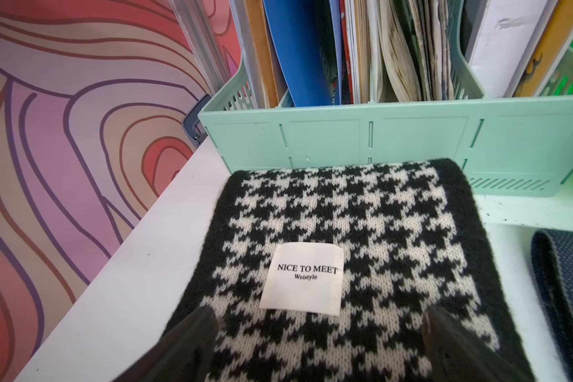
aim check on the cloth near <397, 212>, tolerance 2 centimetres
no

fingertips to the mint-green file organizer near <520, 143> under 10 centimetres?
no

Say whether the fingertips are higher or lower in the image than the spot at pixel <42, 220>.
lower

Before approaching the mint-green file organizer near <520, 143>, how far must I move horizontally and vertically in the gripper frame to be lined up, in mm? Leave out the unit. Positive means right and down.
[157, -44]

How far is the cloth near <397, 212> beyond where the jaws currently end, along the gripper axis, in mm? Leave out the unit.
73

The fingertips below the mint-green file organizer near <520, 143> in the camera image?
yes

